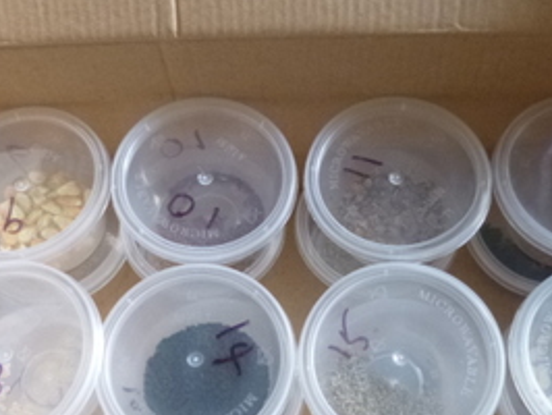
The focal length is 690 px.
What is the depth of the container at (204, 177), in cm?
30.9
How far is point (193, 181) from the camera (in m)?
0.29
